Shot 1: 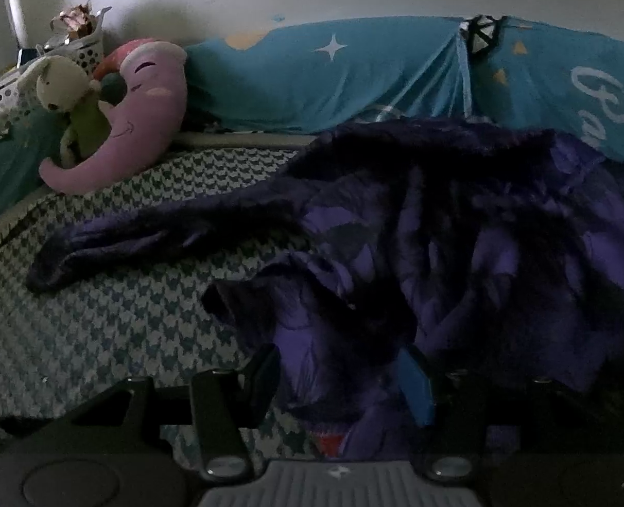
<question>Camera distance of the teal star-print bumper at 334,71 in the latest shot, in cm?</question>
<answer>I'd estimate 49.0 cm.</answer>
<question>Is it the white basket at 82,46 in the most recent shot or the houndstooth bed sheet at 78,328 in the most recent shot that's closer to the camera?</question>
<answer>Closer: the houndstooth bed sheet</answer>
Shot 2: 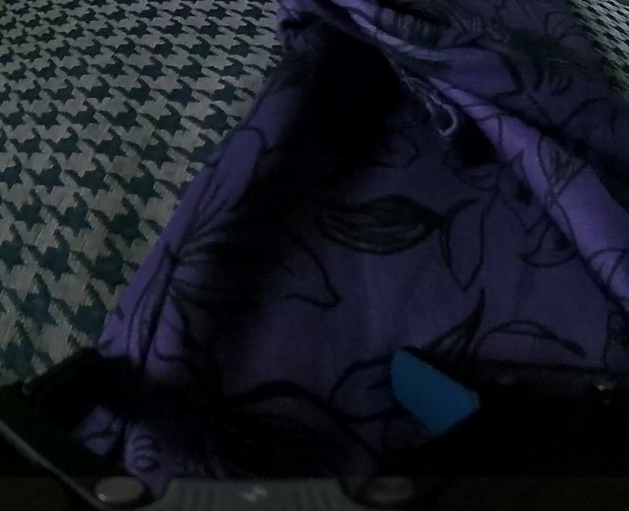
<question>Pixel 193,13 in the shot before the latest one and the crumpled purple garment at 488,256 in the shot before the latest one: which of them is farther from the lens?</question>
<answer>Pixel 193,13 in the shot before the latest one lies farther out.</answer>
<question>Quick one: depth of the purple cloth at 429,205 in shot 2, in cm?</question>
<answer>Approximately 18.9 cm.</answer>
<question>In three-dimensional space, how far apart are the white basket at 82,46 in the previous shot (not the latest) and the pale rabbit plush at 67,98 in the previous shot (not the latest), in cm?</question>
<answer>Around 20.9 cm, point to point.</answer>
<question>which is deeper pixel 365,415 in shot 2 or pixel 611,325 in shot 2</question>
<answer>That's pixel 611,325 in shot 2.</answer>
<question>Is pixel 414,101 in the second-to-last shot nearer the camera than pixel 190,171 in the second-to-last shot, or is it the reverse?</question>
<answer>Pixel 414,101 in the second-to-last shot is nearer.</answer>
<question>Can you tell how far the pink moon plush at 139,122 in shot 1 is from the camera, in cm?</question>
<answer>I'd say 52.1 cm.</answer>
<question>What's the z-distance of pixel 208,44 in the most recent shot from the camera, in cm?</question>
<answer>It's about 25.1 cm away.</answer>
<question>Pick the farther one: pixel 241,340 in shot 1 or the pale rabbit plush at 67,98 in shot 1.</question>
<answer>That would be the pale rabbit plush at 67,98 in shot 1.</answer>
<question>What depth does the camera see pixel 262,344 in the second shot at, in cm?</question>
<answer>14.5 cm.</answer>
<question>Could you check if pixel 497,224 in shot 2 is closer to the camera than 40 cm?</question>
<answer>yes</answer>
